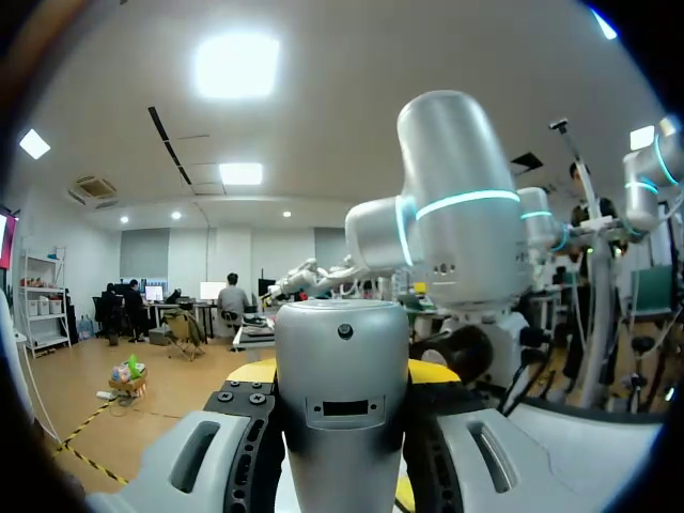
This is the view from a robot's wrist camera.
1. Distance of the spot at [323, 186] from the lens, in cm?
351.1 cm
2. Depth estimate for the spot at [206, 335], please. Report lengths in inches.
151.0 in
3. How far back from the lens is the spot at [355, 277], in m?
1.513 m
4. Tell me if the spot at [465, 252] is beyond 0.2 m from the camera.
No
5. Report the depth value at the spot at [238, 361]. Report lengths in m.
2.783 m
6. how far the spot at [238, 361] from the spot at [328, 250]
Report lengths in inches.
123.2 in
